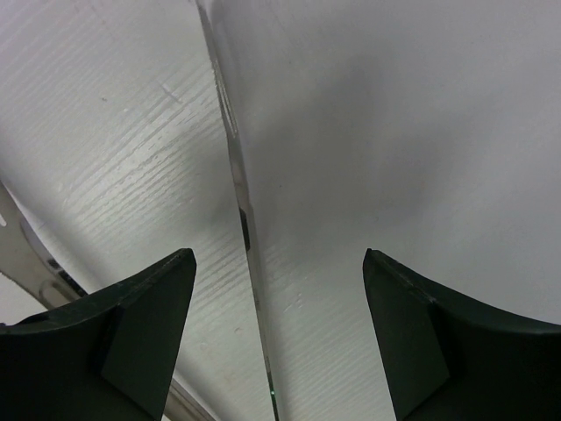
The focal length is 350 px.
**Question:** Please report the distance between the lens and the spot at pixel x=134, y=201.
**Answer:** Roughly 6.4 in.

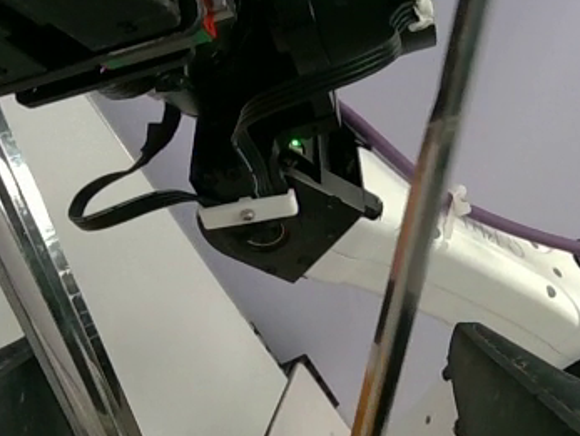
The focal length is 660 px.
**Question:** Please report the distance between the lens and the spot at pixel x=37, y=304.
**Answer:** Roughly 4.0 in.

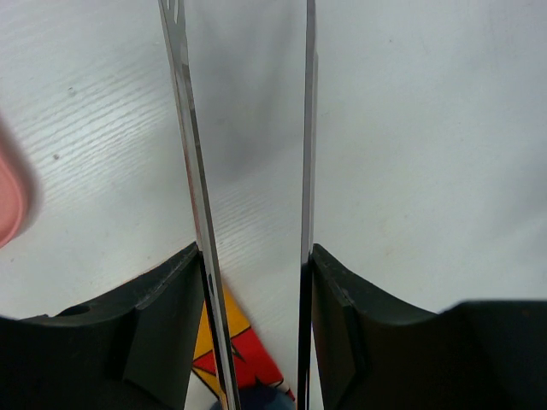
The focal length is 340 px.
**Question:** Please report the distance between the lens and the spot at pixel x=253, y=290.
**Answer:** Roughly 9.9 in.

